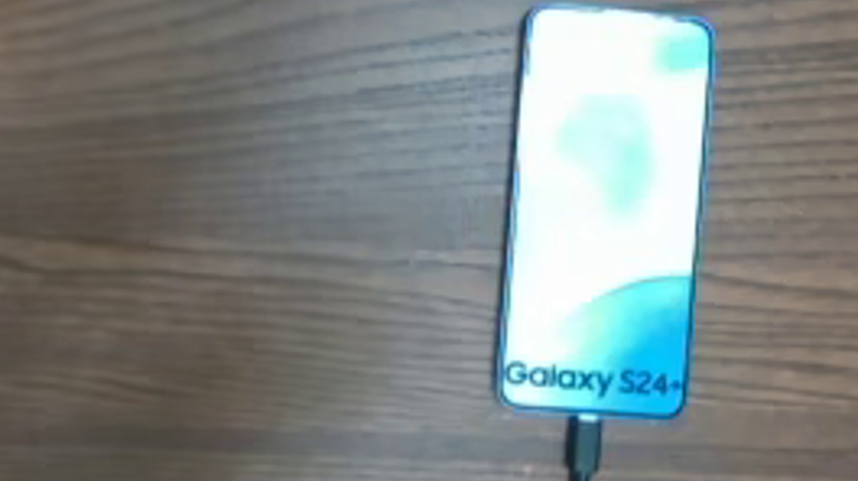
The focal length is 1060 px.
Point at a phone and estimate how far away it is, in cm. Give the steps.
Position in the image: (612, 89)
Opposite edges: (590, 414), (622, 9)
Size in the image = sqrt((622 - 590)^2 + (414 - 9)^2) = 406 px
Actual size: about 15.8 cm
Distance from the camera = focal length * actual size / size in the image = 1060 * 15.8 / 406 = 41.3 cm
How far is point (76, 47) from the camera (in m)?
0.407
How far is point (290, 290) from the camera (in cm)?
41.0
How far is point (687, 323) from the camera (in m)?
0.413
